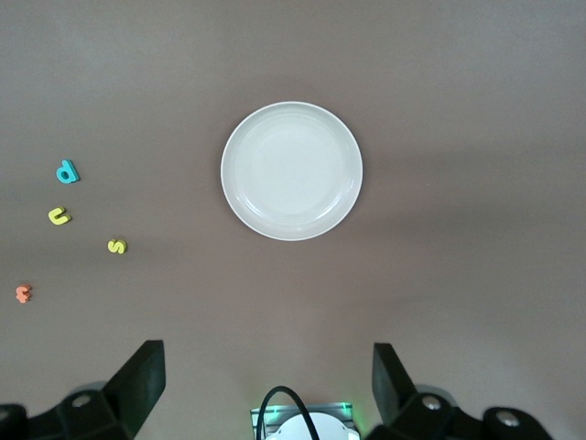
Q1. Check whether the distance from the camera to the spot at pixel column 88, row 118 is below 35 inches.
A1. yes

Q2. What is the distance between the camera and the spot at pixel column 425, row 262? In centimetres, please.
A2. The distance between the lens and the spot at pixel column 425, row 262 is 57.4 centimetres.

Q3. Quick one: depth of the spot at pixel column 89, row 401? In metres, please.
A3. The camera sees the spot at pixel column 89, row 401 at a depth of 0.102 metres.

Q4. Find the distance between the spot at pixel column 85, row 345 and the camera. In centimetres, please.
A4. Seen from the camera, the spot at pixel column 85, row 345 lies at a depth of 62.0 centimetres.

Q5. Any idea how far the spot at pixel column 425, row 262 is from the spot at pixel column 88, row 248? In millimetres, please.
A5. The 3D distance between the spot at pixel column 425, row 262 and the spot at pixel column 88, row 248 comes to 538 millimetres.

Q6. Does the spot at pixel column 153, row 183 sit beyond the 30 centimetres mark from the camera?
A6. yes

